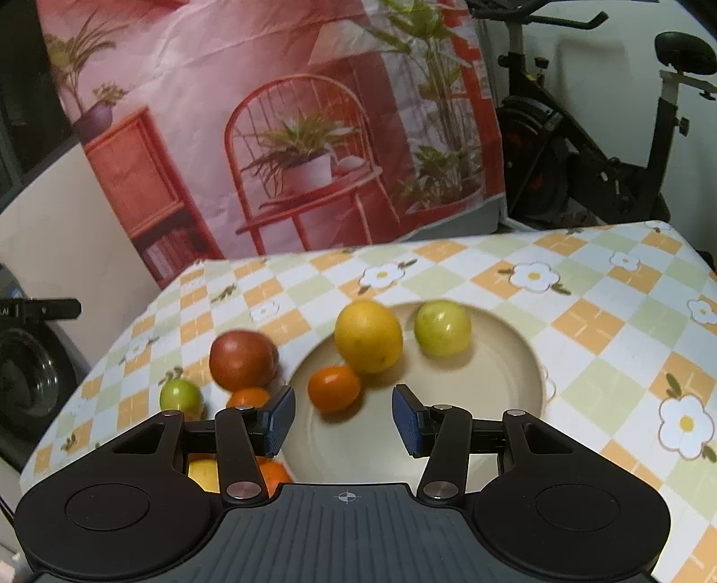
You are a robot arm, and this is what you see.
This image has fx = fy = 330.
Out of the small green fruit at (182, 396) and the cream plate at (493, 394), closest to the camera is the cream plate.
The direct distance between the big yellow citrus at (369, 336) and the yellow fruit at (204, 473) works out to 15 cm.
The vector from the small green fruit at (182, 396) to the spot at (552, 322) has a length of 35 cm.
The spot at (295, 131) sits 80 cm from the camera.
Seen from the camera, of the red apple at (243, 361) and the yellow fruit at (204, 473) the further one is the red apple.
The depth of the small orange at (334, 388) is 24 cm.
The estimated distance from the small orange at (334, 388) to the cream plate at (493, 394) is 12 cm.
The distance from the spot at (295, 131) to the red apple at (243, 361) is 74 cm.
